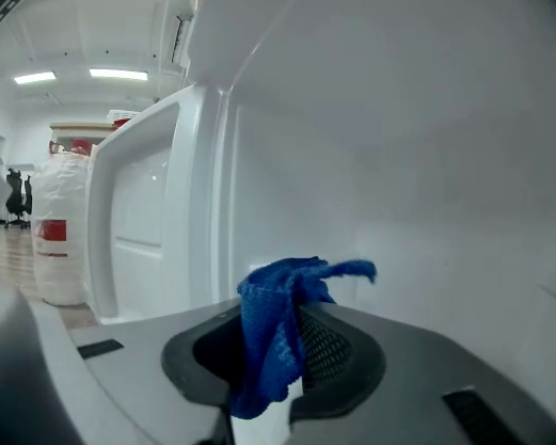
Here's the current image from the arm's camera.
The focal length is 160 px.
Comparing the point at column 253, row 335 and the point at column 193, row 161, the smaller distance from the camera belongs to the point at column 253, row 335.
Relative to the camera, the point at column 196, row 247 sits at a depth of 119 mm.
The z-distance from the camera to the point at column 271, row 318 is 80 mm.
In this image, the depth of the point at column 200, row 184 is roughly 120 mm.
